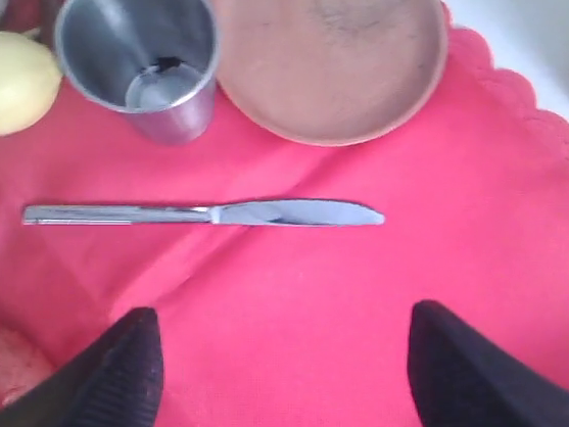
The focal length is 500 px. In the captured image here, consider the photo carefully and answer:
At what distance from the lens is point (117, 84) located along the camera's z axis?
0.993 ft

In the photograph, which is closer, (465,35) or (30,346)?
(30,346)

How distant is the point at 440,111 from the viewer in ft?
1.064

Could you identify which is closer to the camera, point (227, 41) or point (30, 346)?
point (30, 346)

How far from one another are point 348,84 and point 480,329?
168mm

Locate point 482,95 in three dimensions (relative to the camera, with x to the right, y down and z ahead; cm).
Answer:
(12.9, -7.7, 33.0)

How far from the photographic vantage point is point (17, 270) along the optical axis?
11.60 inches

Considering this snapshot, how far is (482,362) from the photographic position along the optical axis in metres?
0.090

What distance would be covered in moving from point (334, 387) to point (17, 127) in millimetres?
232

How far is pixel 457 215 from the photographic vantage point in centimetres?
31.1

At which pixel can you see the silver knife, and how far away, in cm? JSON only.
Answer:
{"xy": [202, 216], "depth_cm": 30.4}

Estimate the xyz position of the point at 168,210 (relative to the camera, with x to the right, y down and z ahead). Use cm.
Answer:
(-7.1, -0.2, 30.4)

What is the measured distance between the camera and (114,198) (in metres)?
0.306

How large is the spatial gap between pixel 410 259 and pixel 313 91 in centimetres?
12.1

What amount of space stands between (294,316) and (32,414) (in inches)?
8.97

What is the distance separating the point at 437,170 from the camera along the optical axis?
1.040 ft

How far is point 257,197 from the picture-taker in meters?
0.310
